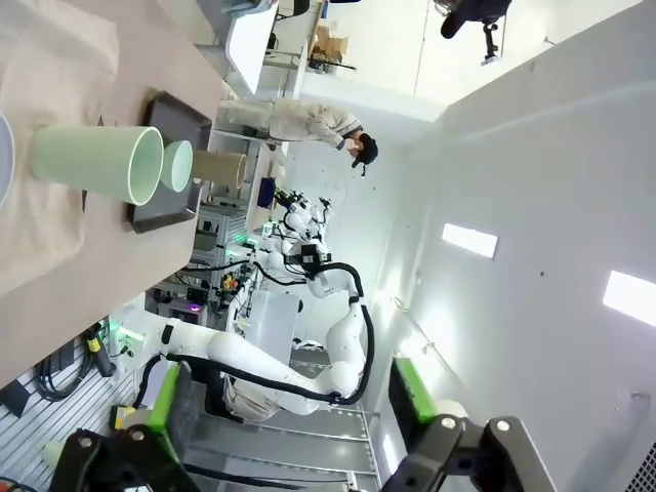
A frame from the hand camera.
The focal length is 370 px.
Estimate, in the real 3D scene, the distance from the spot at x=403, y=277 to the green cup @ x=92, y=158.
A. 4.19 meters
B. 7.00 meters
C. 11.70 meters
A
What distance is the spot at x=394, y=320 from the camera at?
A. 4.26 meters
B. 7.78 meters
A
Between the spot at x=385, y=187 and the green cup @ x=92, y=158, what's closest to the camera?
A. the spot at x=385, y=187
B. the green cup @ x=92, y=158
B
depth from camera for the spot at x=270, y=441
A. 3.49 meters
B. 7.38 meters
A
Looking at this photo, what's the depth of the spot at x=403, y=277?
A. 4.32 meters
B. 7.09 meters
A
